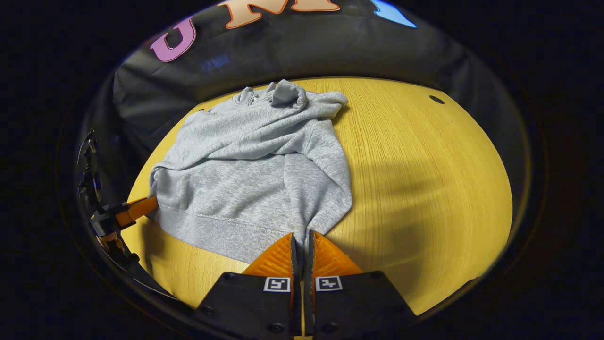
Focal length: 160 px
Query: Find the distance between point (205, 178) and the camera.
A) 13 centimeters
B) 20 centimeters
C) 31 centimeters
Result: B
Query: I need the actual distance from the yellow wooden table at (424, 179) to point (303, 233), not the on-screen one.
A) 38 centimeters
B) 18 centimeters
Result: B
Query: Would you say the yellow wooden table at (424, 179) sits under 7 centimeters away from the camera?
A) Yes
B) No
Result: B
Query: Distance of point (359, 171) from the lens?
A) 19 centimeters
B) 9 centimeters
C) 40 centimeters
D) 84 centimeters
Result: A
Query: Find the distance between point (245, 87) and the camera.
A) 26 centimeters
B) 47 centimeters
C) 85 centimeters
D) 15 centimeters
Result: B
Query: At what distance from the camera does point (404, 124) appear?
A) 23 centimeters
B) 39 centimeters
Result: A
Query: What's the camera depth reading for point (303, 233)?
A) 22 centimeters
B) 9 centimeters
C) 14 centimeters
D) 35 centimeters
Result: C
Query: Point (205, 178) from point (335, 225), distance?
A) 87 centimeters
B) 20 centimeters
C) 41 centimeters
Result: B
